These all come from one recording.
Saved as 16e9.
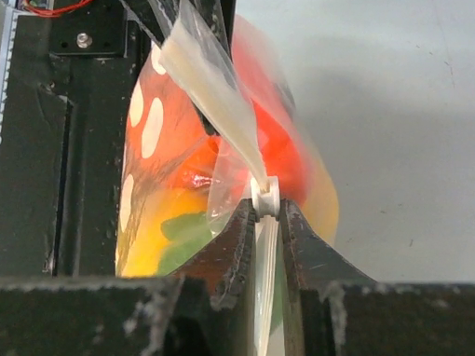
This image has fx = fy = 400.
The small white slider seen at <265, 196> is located 0.007 m from the end effector's fingertips.
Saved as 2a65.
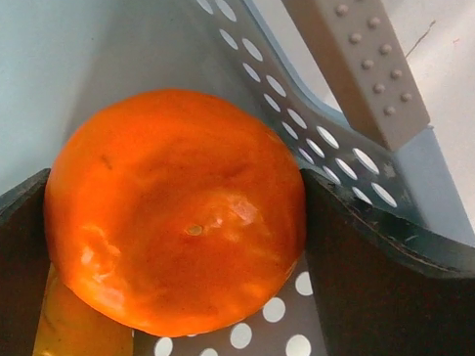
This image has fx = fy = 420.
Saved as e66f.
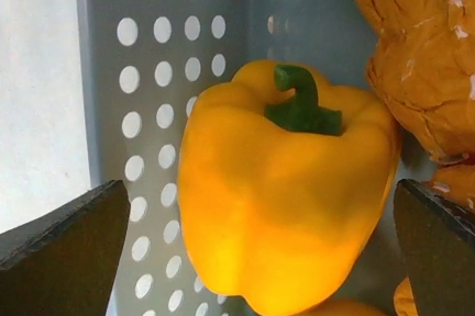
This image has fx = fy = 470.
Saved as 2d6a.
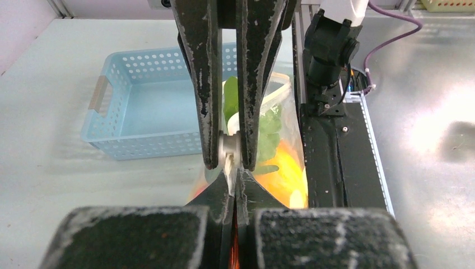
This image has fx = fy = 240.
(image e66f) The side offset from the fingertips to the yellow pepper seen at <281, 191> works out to 0.006 m right.
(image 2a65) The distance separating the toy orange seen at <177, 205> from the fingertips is 0.044 m.
